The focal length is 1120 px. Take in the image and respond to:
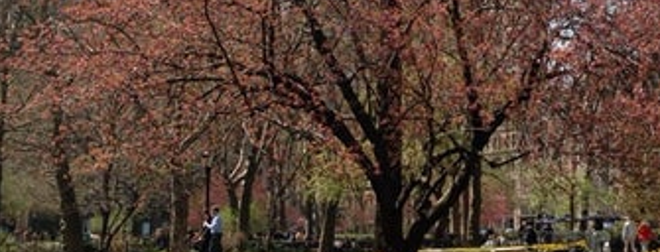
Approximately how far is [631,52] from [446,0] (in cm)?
359

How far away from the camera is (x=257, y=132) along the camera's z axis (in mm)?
26018

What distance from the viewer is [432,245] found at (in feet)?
163

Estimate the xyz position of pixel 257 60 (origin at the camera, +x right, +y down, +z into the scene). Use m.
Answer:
(-1.33, -1.21, 20.76)

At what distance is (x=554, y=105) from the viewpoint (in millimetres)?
20697

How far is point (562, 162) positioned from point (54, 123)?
20.9m

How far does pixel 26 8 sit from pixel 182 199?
12.3m

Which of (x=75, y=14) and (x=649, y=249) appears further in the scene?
(x=649, y=249)

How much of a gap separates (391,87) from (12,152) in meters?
24.7

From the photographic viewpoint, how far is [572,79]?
2087 cm

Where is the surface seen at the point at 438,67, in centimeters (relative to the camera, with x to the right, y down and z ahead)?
(198, -106, 2044)

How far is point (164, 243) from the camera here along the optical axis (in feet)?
184

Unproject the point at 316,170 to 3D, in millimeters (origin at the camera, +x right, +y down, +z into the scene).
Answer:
(-410, 1347, 34324)

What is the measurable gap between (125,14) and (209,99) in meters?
2.35

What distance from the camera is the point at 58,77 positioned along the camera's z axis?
71.7ft

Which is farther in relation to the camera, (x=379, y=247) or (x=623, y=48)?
(x=379, y=247)

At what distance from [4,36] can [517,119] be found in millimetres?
21347

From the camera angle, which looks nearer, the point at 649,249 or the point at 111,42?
the point at 111,42

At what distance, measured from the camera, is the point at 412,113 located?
20.7 meters

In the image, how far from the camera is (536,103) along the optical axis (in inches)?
800

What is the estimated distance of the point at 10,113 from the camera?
94.5 ft
